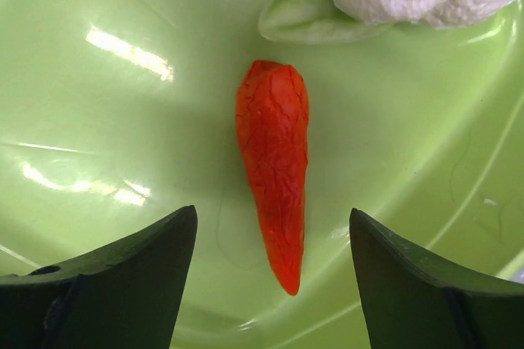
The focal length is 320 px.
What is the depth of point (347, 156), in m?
0.20
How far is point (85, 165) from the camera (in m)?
0.16
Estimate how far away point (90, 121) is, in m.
0.16
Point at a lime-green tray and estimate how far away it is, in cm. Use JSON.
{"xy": [454, 129], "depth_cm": 20.9}
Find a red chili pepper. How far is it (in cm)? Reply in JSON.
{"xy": [272, 96], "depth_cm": 14.2}
